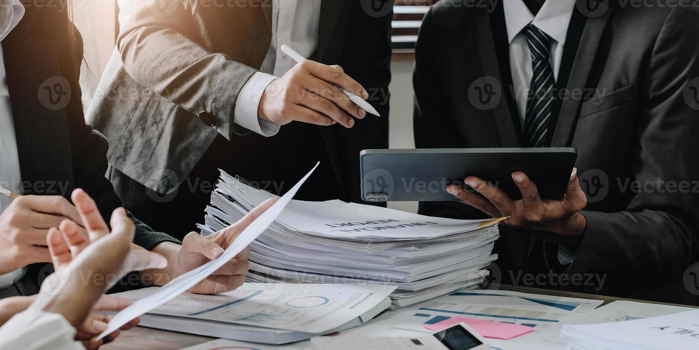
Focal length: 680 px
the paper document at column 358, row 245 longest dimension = 12.2 inches
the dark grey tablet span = 9.2 inches
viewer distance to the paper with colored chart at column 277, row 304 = 25.3 inches
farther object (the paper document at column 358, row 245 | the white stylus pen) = the white stylus pen
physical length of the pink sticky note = 3.9 inches
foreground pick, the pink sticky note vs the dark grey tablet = the pink sticky note
